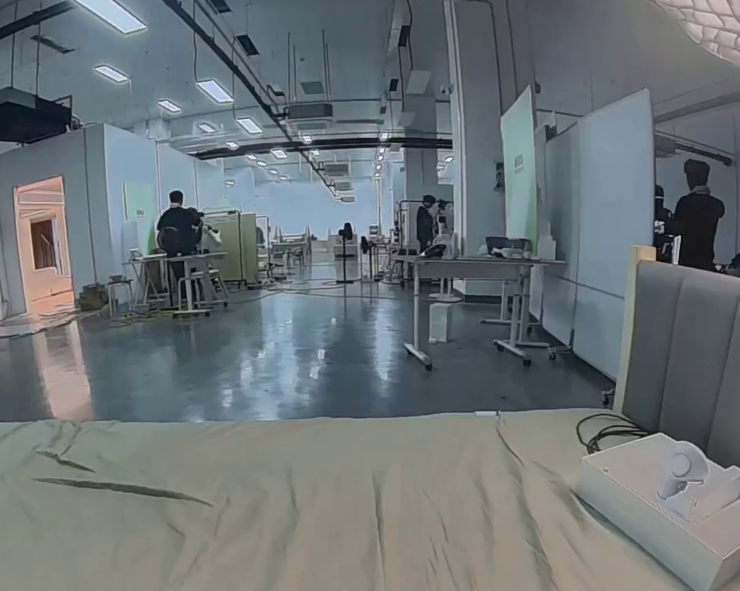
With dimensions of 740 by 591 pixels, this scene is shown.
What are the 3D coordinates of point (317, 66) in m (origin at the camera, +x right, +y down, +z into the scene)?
(-0.729, -3.855, 7.324)

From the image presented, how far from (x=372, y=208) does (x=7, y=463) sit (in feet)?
21.771

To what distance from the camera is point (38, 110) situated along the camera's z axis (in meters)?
5.466

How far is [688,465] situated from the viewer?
517 millimetres

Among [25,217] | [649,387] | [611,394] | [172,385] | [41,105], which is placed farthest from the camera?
[25,217]

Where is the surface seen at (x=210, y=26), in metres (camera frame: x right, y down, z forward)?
(-2.096, -4.088, 6.053)

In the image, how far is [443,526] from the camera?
0.581 m

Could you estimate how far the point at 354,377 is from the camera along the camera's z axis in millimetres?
2980

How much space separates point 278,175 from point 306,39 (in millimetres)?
2322

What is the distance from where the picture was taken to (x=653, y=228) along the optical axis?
2.354 meters

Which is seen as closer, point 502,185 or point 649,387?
point 649,387

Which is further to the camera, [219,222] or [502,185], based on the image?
[219,222]

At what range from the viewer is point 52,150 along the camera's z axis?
6.229 meters

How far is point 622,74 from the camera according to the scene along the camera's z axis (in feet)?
19.532

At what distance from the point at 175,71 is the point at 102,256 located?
10.462 ft

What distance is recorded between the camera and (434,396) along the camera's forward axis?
2.619m

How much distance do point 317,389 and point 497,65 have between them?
5.070m

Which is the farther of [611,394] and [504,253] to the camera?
[504,253]

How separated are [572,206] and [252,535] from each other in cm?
361.6

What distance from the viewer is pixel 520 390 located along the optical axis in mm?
2742

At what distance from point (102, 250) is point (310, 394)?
537.5 centimetres

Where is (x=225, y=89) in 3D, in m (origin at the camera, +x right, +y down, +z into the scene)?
(-2.182, -3.483, 7.098)

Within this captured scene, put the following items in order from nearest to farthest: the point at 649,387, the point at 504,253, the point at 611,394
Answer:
1. the point at 649,387
2. the point at 611,394
3. the point at 504,253
